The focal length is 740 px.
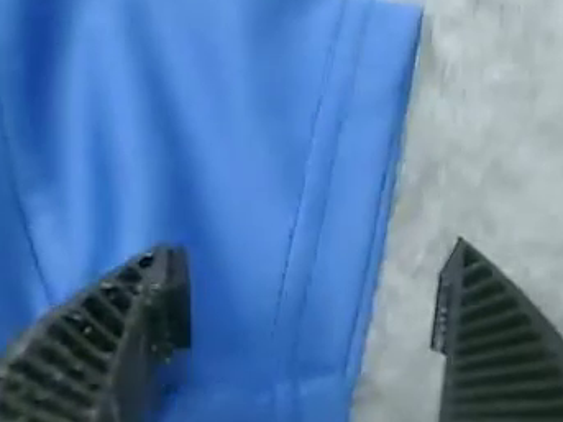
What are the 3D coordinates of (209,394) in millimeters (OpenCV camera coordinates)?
(-13, 33, 138)

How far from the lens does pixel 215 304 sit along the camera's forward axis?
0.461 feet

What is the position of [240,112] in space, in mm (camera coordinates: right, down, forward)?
(-8, -20, 149)

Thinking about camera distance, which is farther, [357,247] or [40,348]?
[357,247]

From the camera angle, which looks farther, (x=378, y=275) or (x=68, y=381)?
(x=378, y=275)

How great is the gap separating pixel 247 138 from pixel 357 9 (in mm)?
41

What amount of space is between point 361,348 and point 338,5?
0.240 feet

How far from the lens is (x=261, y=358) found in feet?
0.46

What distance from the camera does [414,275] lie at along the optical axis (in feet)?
0.52

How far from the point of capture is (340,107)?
0.16m

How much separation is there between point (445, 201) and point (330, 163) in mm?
26

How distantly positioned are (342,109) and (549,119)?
4.4 centimetres

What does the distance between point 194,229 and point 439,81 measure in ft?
0.21

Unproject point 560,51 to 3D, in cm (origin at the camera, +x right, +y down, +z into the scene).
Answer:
(6.1, -3.5, 16.7)

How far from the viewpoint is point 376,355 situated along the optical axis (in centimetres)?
15.4

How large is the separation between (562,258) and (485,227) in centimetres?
1.6

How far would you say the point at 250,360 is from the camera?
140 mm

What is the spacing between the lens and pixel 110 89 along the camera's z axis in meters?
0.15

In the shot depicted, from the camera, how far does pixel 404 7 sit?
0.16m

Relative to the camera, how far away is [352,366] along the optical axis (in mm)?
150

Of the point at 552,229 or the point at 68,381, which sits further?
the point at 552,229
